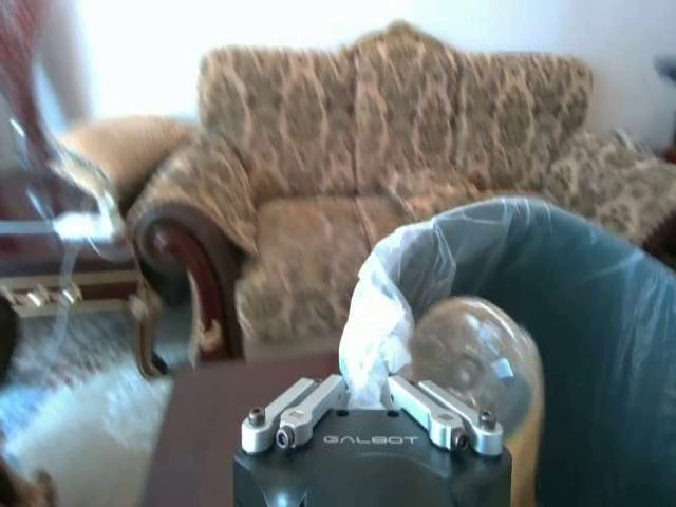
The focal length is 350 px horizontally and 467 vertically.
Taking depth into account, what's the distance between point (x=56, y=442) and point (x=521, y=48)? Answer in a sentence.
It comes to 8.7 ft.
For this image, determine the depth of point (x=168, y=300). Tell me briefly.
Roughly 4.2 ft from the viewpoint.
Estimate the distance between the camera and point (x=290, y=298). Answer in a sentence.
Its depth is about 4.1 ft.
Where along the depth axis is point (x=521, y=48), counting from the camera? Answer in a sentence.
That's 6.6 ft.
Out of point (x=524, y=112) and point (x=56, y=442), which is closer in? Answer in a sentence.
Point (x=56, y=442) sits closer.
Along the viewing direction, how far away is point (x=113, y=371)? Tell me briefly.
Somewhere near 4.9 ft.
